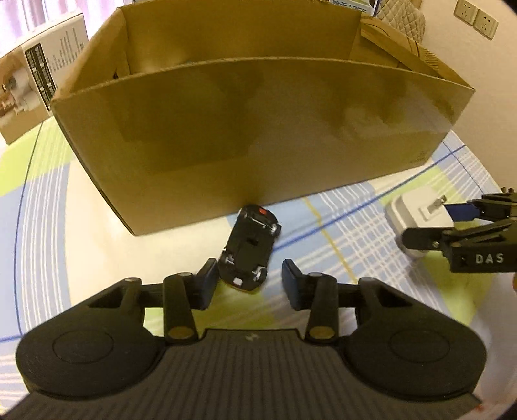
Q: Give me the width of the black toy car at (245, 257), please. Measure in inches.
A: Roughly 1.1 inches.
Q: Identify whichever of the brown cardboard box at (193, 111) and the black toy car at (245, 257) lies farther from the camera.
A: The black toy car.
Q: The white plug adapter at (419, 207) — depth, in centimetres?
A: Roughly 17.8 centimetres.
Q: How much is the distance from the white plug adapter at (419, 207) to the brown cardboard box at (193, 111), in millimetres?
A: Roughly 198 millimetres.
